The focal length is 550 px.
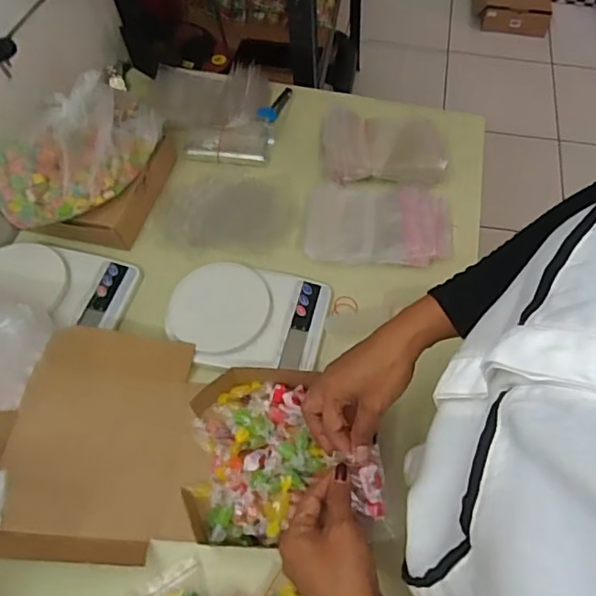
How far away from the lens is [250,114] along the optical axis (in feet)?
2.644

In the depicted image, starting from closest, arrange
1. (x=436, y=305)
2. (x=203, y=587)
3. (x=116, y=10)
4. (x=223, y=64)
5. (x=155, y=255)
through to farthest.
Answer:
(x=436, y=305)
(x=203, y=587)
(x=155, y=255)
(x=116, y=10)
(x=223, y=64)

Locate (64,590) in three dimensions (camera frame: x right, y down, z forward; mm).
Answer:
(-210, 267, 597)

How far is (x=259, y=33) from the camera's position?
3.484 ft

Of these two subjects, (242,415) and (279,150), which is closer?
(242,415)

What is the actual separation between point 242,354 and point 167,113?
1.303 feet

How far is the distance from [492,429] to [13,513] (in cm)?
48.0

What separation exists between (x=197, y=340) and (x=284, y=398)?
0.392 feet

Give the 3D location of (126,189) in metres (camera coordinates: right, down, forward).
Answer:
(-0.212, -0.141, 0.725)

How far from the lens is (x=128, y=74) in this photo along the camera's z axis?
906mm

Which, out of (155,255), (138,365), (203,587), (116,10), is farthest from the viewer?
(116,10)

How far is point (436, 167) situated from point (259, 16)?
1.865 feet

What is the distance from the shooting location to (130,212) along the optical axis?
0.719 metres

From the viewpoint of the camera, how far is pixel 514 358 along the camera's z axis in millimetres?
275

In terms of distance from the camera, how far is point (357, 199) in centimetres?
75.5

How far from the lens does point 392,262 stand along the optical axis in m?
0.708

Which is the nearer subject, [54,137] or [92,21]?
[54,137]

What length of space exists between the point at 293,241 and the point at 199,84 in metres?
0.307

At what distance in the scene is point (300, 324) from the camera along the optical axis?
68.5cm

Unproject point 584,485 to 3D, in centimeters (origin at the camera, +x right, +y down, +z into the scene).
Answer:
(11.7, 7.6, 22.2)

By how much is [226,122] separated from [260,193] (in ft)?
0.408

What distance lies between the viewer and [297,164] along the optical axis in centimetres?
78.3
